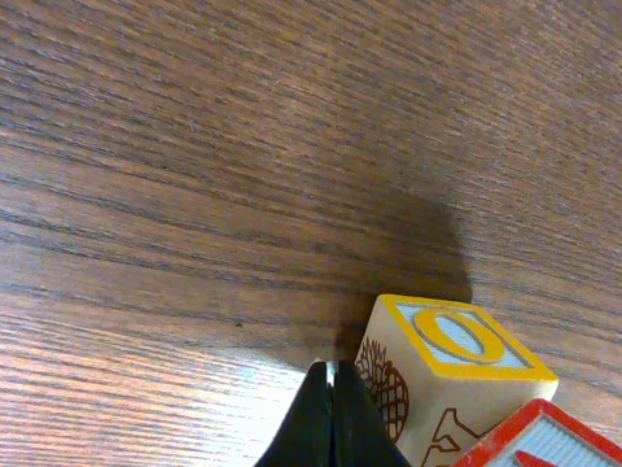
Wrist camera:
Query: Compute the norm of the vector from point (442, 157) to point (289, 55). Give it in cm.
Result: 3.9 centimeters
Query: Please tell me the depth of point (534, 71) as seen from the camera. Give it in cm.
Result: 9.0 centimeters
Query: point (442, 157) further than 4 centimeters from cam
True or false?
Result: true
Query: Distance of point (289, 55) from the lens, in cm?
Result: 7.9 centimeters
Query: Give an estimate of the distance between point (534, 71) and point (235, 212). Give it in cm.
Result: 7.2 centimeters
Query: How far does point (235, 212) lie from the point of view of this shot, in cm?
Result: 8.6 centimeters
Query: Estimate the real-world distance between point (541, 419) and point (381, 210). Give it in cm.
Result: 5.2 centimeters
